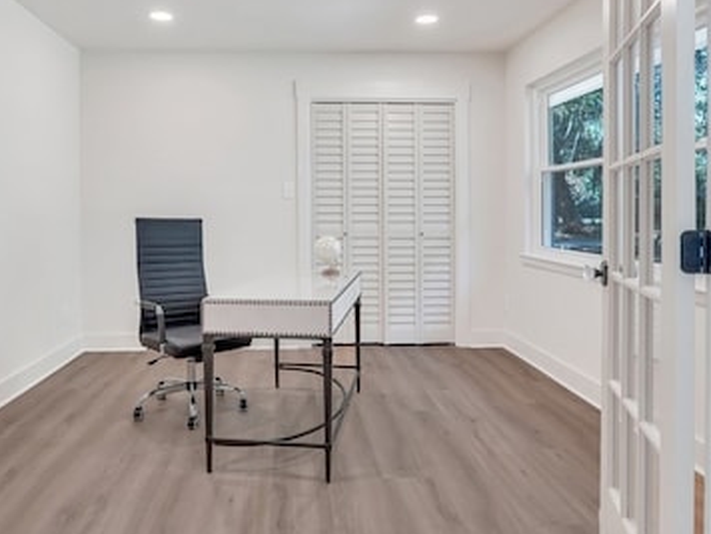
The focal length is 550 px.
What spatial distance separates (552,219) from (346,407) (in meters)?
2.15

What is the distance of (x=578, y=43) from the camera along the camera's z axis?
3397 mm

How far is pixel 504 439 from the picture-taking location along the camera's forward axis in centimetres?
292

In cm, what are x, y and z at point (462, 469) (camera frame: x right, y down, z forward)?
(46, 87, 257)

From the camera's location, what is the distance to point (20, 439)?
2.74 metres

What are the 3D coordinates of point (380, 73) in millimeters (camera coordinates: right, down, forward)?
(199, -1618, 4422)

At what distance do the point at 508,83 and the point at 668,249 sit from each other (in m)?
3.65

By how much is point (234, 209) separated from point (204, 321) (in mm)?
2197

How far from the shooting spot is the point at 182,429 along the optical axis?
2.92 m

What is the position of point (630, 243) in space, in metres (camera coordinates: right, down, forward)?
(0.78, -0.08, 1.64)

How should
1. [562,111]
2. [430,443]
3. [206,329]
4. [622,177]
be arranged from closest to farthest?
[622,177] < [206,329] < [430,443] < [562,111]

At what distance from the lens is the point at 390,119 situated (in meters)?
4.51

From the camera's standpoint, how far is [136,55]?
4.16 m

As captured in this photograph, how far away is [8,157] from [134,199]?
1.22m

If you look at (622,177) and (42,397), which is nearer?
(622,177)

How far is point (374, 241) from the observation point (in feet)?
15.1

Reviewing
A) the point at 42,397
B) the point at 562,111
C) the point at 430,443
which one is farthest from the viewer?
the point at 562,111

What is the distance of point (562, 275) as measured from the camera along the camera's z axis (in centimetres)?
383

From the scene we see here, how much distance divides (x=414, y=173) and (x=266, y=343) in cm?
191

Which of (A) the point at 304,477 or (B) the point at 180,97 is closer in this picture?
(A) the point at 304,477

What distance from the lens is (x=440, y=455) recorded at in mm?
2710

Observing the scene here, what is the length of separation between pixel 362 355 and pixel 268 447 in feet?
5.80

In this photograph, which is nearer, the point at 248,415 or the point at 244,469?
the point at 244,469
